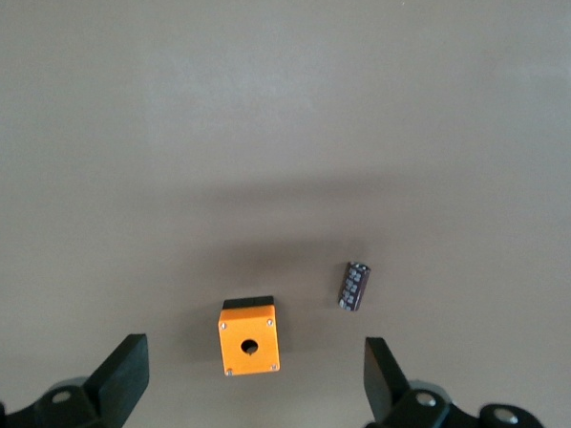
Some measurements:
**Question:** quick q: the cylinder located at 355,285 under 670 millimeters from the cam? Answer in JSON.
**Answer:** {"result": true}

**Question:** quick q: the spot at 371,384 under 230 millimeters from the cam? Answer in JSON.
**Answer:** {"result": true}

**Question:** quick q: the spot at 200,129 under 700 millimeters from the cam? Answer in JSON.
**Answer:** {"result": true}

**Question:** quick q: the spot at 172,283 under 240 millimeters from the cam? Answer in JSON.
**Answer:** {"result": false}

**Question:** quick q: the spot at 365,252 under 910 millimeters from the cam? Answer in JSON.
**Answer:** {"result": true}

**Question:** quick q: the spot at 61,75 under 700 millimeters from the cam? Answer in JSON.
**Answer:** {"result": true}

